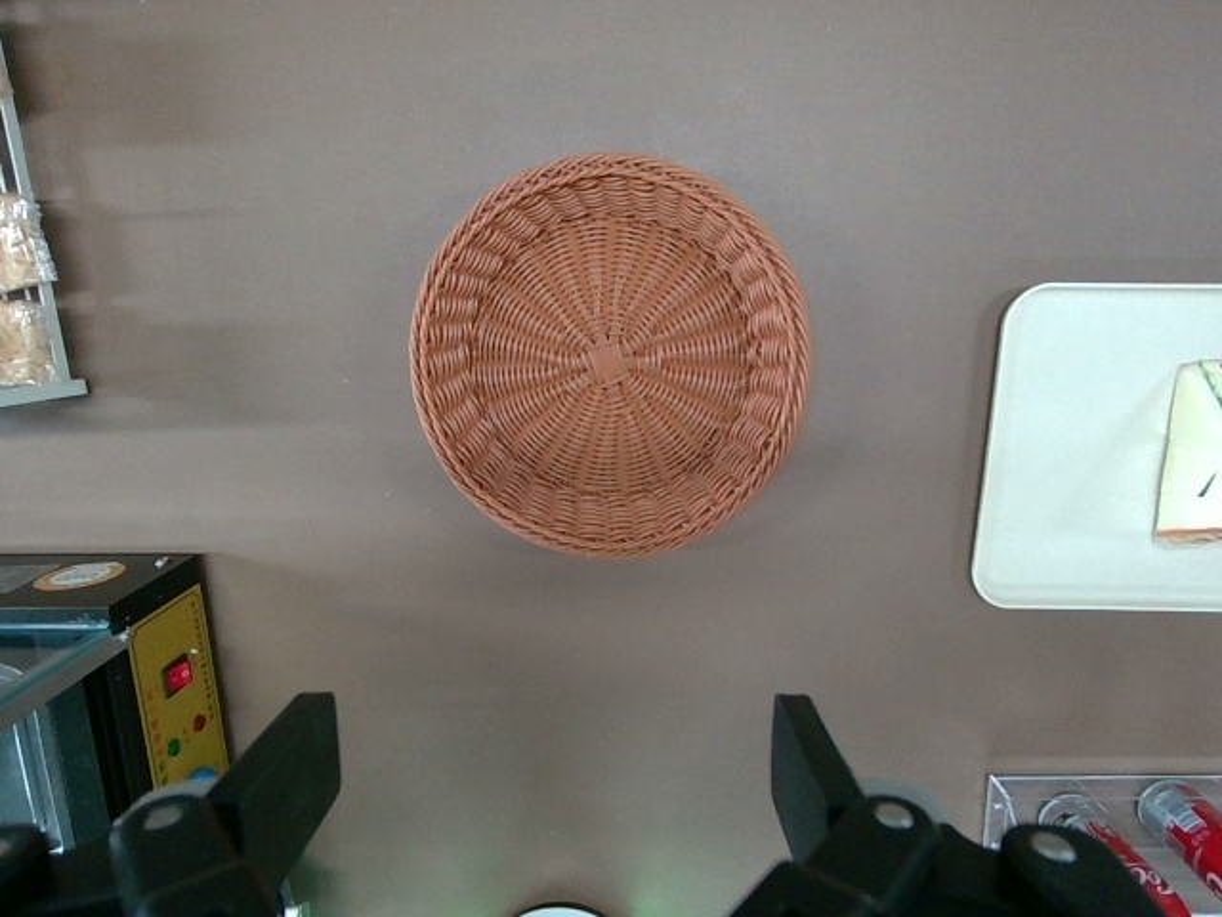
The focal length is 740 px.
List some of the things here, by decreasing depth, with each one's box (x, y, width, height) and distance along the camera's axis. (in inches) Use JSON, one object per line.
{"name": "round wicker basket", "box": [411, 155, 400, 401], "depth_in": 23.0}
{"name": "white rectangular tray", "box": [972, 285, 250, 326], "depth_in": 22.9}
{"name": "clear plastic snack bag", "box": [0, 300, 57, 86], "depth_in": 22.5}
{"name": "black and yellow machine", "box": [0, 554, 229, 294], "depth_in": 21.0}

